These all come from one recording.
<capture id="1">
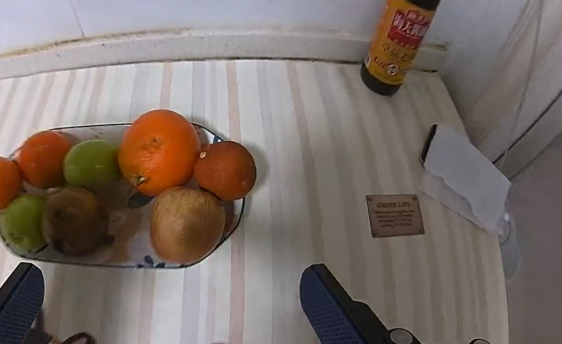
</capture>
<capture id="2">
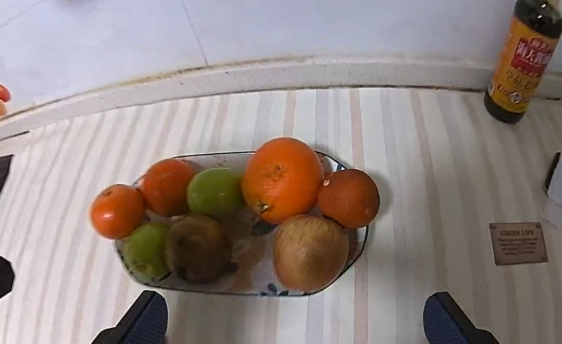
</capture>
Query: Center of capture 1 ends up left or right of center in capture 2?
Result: Right
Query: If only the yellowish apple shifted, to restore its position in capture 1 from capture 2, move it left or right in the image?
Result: Left
